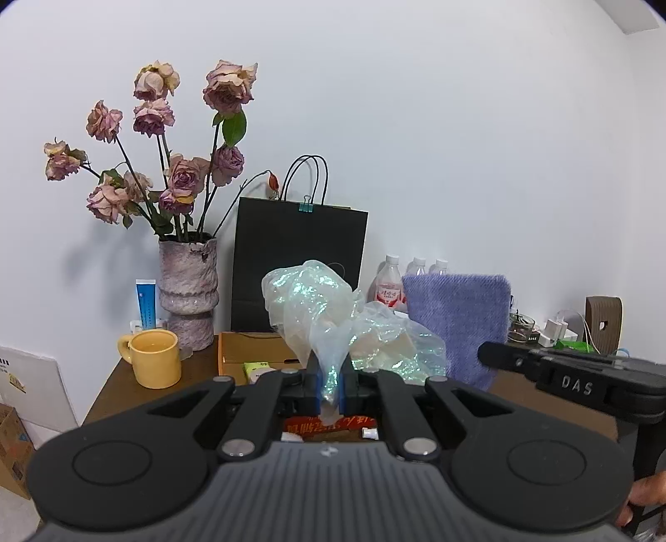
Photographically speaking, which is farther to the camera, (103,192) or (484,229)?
(484,229)

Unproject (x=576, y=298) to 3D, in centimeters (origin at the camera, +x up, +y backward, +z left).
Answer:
(-7.4, -98.8, -102.1)

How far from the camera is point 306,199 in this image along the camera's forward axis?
0.685 metres

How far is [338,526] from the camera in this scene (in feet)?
0.125

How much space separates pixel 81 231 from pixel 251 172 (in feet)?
1.515

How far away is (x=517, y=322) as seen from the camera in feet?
2.680

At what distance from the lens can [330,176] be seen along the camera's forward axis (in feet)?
2.249

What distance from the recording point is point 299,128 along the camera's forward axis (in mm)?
637

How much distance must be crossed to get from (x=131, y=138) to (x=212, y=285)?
0.405 meters

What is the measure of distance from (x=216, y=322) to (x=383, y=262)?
1.435ft

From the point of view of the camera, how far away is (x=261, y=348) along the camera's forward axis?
1.968ft

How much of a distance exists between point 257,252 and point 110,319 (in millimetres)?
466

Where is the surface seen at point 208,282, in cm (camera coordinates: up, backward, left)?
(-0.5, -59.4, 24.5)

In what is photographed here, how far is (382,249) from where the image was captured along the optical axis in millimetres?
762

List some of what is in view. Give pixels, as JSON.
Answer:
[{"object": "box", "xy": [329, 425]}]

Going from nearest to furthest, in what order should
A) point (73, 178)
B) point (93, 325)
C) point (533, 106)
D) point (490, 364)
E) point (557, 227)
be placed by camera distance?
point (490, 364)
point (73, 178)
point (93, 325)
point (533, 106)
point (557, 227)

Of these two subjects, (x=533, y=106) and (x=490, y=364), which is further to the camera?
(x=533, y=106)

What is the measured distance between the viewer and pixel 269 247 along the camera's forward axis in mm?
583
